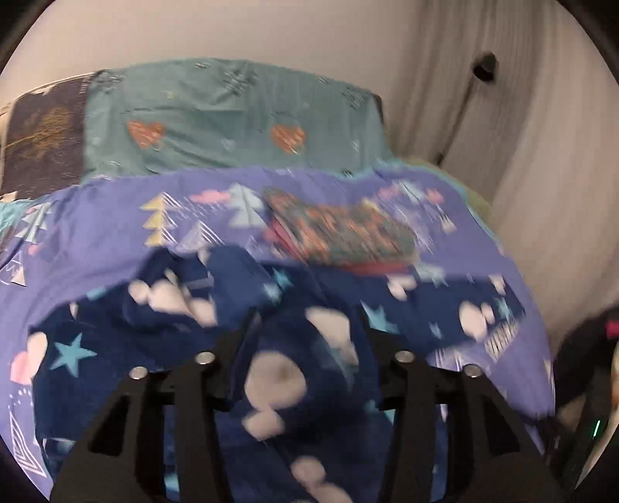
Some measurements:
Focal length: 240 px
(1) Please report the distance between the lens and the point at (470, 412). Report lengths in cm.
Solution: Looks like 4.6 centimetres.
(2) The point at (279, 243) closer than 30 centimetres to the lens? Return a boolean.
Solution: false
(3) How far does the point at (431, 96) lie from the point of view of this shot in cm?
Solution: That's 104.4 centimetres.
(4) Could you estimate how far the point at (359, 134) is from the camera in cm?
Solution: It's about 104.6 centimetres away.
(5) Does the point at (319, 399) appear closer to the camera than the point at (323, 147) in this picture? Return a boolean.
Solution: true
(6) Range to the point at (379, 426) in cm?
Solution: Around 17.9 centimetres.
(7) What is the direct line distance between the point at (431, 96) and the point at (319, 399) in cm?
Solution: It comes to 154.3 centimetres.
